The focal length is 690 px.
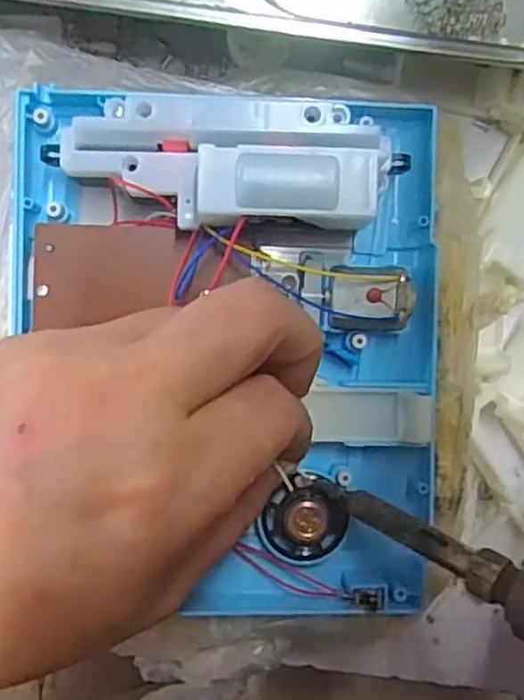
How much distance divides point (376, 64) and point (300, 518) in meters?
0.167

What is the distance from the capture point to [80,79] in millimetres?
222

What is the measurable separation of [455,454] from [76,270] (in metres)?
0.135

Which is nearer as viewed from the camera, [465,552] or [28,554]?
[28,554]

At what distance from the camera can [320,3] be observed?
251mm

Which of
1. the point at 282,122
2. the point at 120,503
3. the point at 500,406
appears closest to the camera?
the point at 120,503

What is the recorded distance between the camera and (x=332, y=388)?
229 mm

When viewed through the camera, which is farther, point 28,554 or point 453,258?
point 453,258

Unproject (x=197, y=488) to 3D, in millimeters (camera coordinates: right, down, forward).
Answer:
(-15, 31, 157)

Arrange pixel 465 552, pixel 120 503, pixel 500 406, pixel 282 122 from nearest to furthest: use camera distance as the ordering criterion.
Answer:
pixel 120 503, pixel 465 552, pixel 282 122, pixel 500 406

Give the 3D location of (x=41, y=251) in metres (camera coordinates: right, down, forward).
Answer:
(-0.069, -0.031, 0.216)

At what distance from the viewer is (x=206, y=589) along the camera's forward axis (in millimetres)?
224

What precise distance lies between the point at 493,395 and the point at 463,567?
85 mm

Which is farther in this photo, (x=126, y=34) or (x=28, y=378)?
(x=126, y=34)

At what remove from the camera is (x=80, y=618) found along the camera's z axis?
15.8 centimetres

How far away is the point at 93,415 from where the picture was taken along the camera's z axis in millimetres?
154

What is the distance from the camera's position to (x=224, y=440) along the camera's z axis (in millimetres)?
164

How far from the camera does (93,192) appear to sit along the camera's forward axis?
22.9 cm

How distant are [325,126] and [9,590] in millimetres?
151

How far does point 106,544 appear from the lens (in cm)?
15.1

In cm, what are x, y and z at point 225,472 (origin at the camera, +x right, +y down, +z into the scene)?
(-0.8, 2.8, 16.2)

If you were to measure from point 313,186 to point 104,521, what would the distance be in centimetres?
10.4

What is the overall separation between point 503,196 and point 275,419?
0.420 feet
